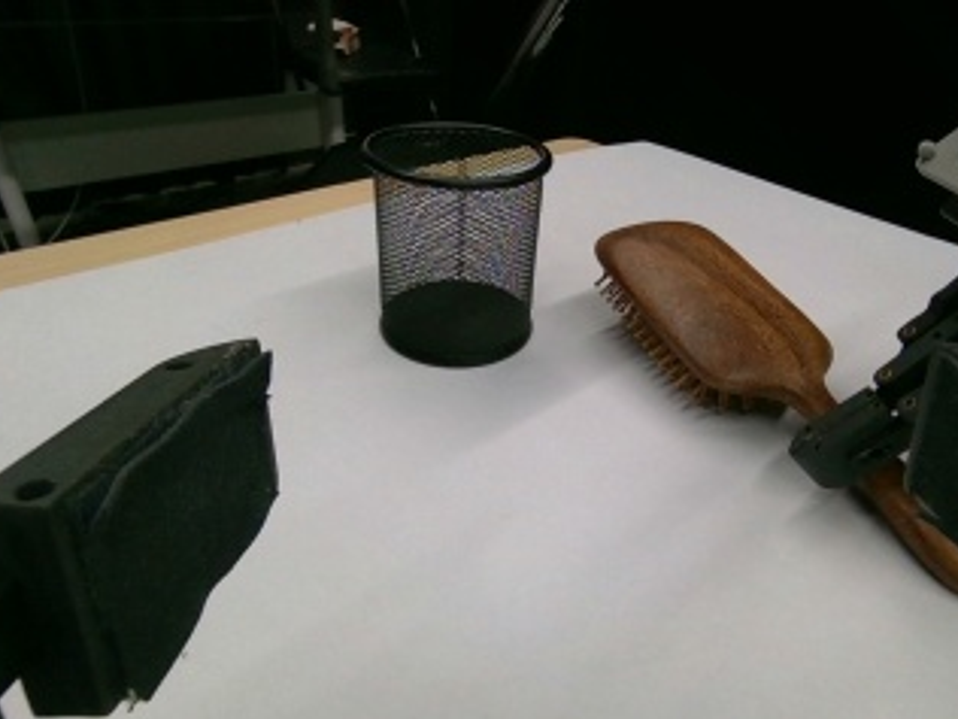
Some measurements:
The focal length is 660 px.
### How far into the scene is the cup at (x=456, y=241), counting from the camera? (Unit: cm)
Approx. 29.7 centimeters.

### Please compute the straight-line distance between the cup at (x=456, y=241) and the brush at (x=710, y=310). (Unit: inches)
Approx. 5.0 inches.

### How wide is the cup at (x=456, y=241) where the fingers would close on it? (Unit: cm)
Approx. 7.5 centimeters.

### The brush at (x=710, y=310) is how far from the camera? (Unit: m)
Approx. 0.320 meters.

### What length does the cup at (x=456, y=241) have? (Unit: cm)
Approx. 12.7 centimeters.

